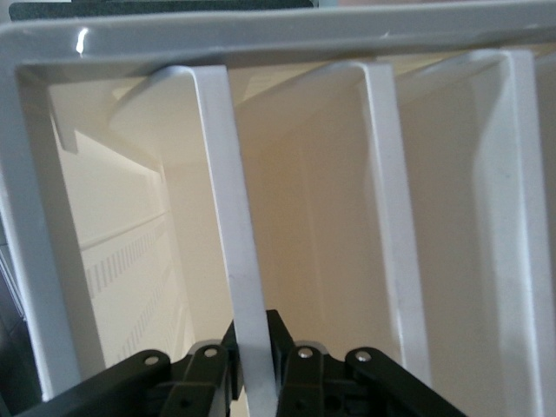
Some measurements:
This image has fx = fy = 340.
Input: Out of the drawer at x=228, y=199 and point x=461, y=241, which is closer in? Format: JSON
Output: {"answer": "drawer at x=228, y=199"}
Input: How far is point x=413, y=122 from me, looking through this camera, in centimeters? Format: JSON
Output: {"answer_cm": 20}
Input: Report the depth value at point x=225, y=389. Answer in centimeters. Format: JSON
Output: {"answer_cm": 11}
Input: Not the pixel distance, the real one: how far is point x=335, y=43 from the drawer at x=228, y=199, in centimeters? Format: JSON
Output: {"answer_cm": 7}
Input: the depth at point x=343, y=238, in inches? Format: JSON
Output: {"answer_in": 8}
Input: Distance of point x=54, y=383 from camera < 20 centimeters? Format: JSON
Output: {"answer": true}
